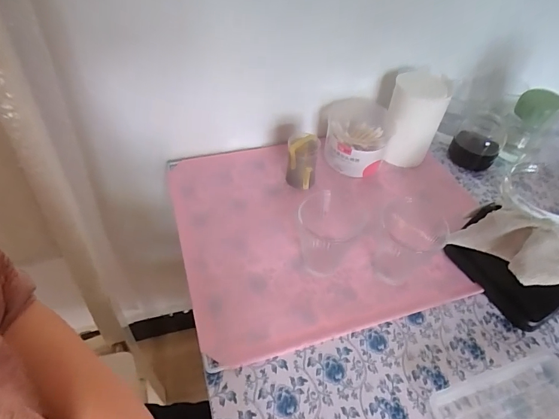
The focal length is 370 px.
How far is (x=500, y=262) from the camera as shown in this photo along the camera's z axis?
1.483 ft

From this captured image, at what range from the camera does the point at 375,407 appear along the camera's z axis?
37.1 cm

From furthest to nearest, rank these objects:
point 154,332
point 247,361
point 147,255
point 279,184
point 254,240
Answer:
point 154,332 > point 147,255 > point 279,184 > point 254,240 > point 247,361

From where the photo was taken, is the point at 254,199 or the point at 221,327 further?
the point at 254,199

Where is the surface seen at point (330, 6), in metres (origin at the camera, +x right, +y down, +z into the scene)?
(0.047, -0.186, 0.341)

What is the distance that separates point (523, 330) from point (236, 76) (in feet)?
1.437

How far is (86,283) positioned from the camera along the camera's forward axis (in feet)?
1.567

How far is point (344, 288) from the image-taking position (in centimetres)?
45.7

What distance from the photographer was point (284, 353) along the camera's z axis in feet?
1.301

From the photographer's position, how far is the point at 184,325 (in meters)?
0.983

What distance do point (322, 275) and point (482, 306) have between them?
198 mm

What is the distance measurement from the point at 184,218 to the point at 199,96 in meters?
0.159

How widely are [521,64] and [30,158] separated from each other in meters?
0.821

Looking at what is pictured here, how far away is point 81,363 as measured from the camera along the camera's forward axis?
10.80 inches

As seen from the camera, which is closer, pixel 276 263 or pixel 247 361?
pixel 247 361

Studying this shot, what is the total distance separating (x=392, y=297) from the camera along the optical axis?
458mm

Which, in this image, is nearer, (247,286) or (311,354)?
(311,354)

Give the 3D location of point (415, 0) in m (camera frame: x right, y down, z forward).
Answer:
(0.162, -0.250, 0.445)

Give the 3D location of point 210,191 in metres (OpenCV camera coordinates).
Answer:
(-0.098, -0.025, 0.536)

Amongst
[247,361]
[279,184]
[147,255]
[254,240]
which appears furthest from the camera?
[147,255]

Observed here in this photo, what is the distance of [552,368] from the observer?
1.315 ft

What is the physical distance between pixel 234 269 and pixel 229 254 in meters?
0.025

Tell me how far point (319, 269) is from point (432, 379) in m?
0.172
